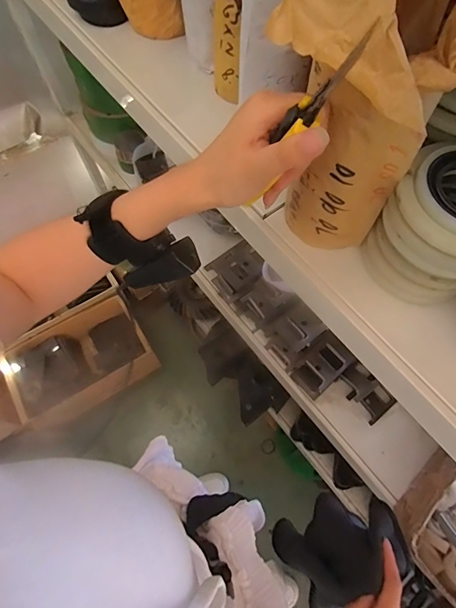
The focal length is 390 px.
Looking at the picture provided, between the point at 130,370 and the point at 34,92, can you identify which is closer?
the point at 34,92

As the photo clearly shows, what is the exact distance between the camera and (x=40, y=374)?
125.7 centimetres

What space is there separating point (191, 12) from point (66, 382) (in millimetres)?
1094

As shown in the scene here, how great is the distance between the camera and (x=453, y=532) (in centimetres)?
51.7

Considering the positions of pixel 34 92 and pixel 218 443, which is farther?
pixel 218 443

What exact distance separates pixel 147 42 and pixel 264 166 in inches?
16.49

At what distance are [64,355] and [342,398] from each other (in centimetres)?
93.9

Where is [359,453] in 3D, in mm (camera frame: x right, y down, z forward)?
(217, 241, 641)

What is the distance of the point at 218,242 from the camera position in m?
0.789

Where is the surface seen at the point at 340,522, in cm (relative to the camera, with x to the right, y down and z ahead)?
(13.3, 25.4, 46.8)

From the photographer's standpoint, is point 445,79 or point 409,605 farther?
point 409,605

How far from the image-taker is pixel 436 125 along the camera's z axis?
0.278 meters

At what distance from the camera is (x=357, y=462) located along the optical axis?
0.638 metres

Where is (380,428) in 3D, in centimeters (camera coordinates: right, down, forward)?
(25.3, 20.4, 64.5)

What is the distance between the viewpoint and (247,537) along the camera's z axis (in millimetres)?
435

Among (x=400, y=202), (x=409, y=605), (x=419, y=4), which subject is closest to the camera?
(x=419, y=4)

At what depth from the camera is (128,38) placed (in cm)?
52.4

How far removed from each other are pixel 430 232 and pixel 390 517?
1.106ft

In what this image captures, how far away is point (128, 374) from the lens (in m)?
1.287

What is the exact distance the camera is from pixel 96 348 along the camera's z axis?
4.549ft

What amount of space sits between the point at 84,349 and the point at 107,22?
41.77 inches

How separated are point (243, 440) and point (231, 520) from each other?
0.879m

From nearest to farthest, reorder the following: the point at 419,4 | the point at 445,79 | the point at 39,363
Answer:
the point at 445,79 < the point at 419,4 < the point at 39,363
